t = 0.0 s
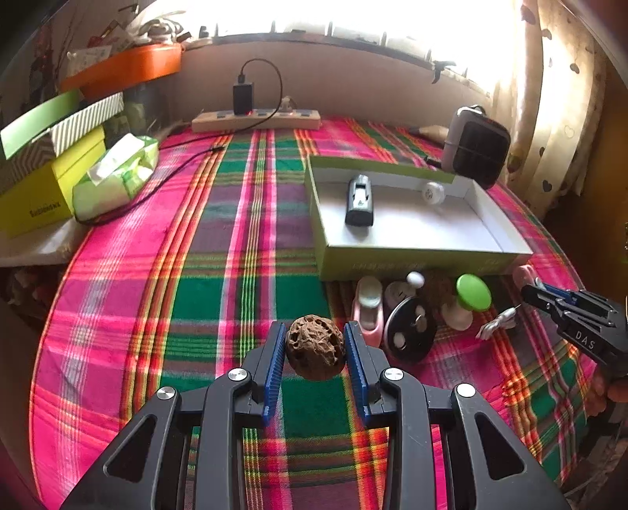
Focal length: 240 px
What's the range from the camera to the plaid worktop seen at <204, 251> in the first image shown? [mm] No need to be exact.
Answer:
188 millimetres
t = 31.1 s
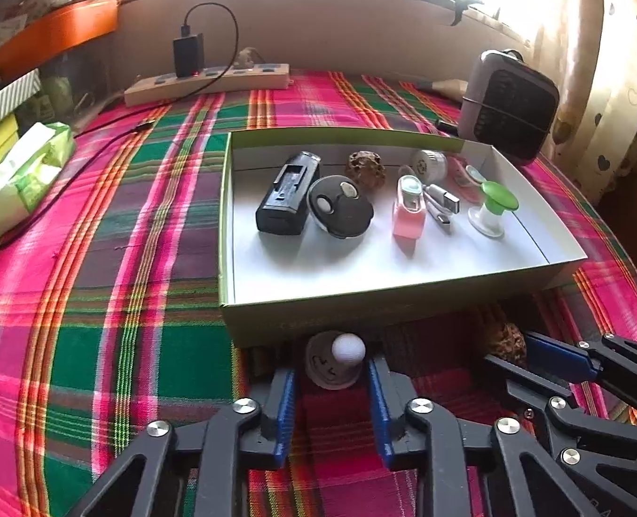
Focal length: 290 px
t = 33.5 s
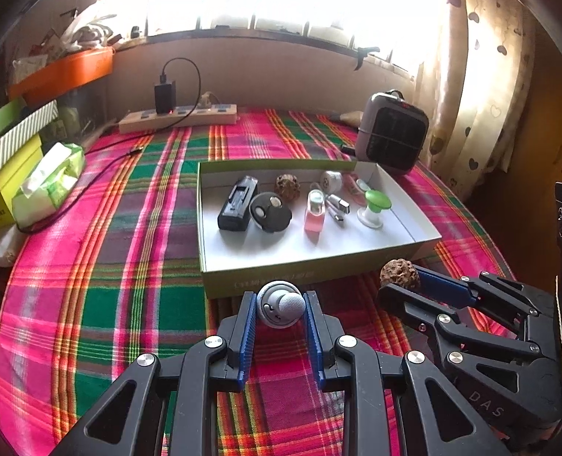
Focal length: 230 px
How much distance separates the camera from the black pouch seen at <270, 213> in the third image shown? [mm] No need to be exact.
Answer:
211 millimetres
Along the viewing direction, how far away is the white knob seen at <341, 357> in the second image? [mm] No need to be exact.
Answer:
102 millimetres
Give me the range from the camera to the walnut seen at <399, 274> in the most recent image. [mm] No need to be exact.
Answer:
129 millimetres
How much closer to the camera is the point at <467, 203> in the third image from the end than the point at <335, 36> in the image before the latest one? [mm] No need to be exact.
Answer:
135 millimetres
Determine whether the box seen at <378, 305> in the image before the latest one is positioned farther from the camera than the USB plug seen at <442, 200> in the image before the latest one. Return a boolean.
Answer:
False
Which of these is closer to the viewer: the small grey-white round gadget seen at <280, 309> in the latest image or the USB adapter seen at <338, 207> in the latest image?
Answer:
The small grey-white round gadget
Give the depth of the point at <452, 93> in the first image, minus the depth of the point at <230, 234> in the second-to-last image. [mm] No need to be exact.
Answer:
324 millimetres
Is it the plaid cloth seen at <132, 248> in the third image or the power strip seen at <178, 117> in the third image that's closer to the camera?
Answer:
The plaid cloth
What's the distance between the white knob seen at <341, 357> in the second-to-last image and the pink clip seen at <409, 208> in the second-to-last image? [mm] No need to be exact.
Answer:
112 millimetres
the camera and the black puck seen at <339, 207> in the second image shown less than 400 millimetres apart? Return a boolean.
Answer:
True
